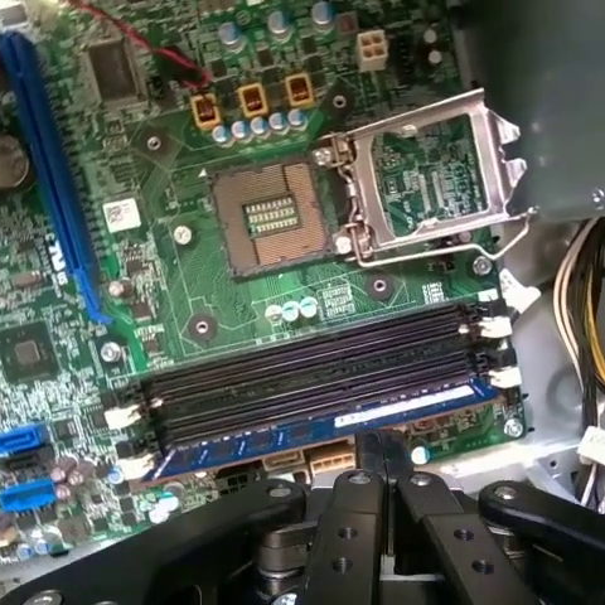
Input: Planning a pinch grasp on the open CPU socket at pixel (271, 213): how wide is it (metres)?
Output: 0.038
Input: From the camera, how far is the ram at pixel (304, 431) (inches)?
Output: 7.4
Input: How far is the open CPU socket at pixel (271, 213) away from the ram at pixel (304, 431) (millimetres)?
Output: 86
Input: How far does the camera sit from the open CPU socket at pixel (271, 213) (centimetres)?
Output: 19.9
